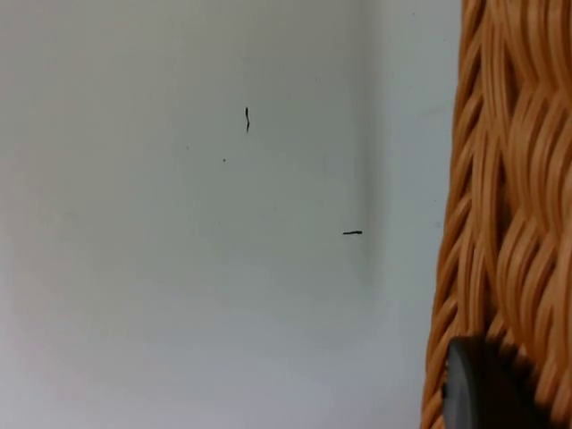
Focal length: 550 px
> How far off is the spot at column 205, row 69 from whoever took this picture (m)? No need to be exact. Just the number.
0.30
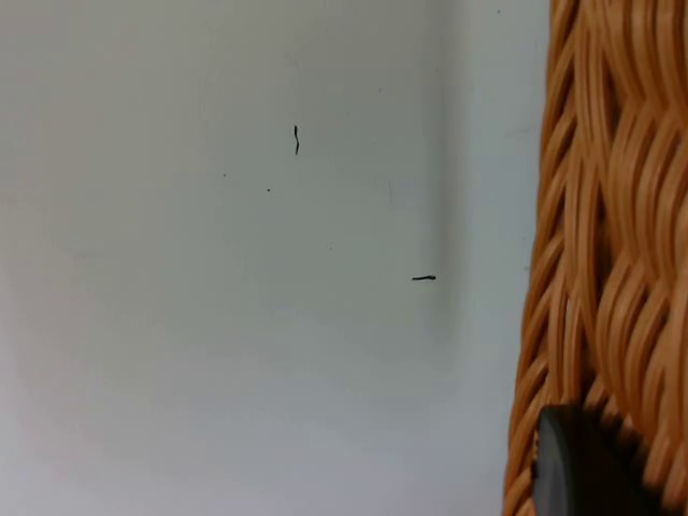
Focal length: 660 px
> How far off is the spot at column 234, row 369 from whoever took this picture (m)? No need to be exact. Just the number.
0.32
